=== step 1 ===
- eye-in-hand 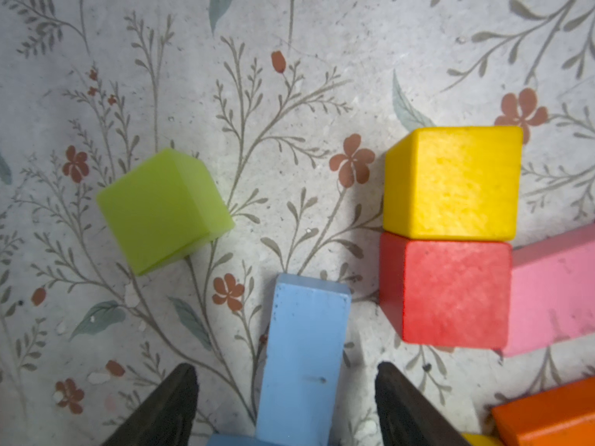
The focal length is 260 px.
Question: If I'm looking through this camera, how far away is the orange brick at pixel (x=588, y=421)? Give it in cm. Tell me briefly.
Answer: It's 9.0 cm away.

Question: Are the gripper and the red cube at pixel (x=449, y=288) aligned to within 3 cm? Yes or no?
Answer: No

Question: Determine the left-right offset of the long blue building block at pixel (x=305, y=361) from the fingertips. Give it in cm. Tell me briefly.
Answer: Around 0.5 cm right.

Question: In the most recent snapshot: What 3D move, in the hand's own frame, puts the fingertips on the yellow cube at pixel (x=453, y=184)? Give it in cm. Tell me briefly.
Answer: It's 4.9 cm right, 6.4 cm up and 1.3 cm forward.

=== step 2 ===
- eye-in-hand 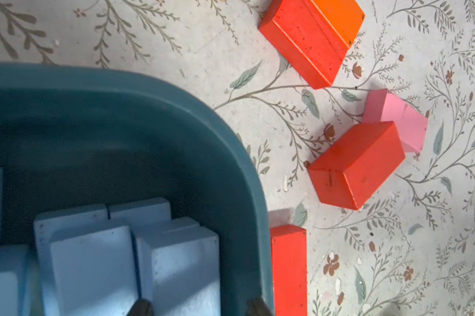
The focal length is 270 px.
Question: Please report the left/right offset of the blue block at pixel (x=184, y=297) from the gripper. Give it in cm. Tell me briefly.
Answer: Something like 0.8 cm left.

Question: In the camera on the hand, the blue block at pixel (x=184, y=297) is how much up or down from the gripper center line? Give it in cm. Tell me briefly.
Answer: That's 0.2 cm up, gripper frame.

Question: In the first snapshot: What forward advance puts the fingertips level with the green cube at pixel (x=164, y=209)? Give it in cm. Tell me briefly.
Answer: 1.7 cm forward.

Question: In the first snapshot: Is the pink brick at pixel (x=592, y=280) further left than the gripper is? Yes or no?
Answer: No

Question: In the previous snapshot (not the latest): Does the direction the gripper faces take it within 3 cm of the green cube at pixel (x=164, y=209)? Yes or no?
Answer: No

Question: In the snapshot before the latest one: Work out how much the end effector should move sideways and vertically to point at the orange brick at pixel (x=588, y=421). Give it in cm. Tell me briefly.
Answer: The move is 10.3 cm right and 0.8 cm down.

